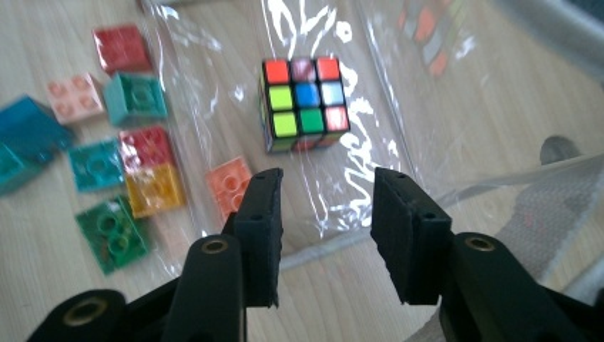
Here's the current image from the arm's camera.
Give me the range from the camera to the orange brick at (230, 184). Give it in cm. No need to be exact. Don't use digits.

Twenty-three centimetres

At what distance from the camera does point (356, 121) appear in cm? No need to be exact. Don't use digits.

Twenty-eight centimetres

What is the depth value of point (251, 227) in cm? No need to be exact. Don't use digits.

Seven centimetres

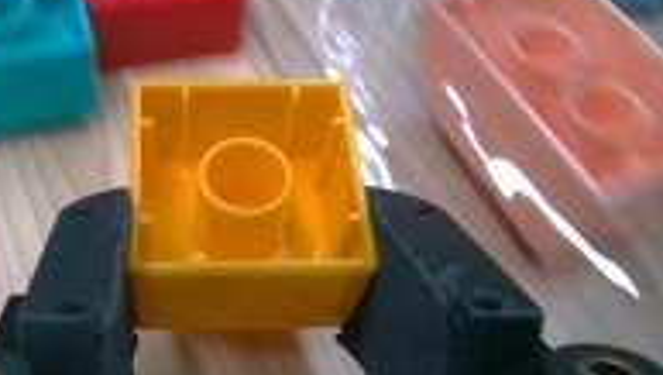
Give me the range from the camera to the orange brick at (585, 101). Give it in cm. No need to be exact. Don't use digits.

Thirteen centimetres

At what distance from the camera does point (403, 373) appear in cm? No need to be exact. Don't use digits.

Eight centimetres

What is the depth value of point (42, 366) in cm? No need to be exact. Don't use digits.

Seven centimetres

